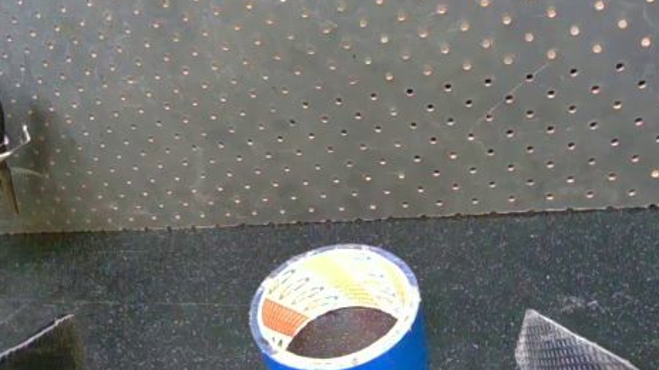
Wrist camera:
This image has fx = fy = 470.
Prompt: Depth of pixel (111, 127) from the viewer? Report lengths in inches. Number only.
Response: 15.5

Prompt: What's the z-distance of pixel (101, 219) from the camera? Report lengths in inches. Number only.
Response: 17.6

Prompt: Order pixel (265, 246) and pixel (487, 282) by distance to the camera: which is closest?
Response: pixel (487, 282)

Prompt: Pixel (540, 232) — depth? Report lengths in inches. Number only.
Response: 13.3

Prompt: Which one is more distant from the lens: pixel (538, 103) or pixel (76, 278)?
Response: pixel (76, 278)

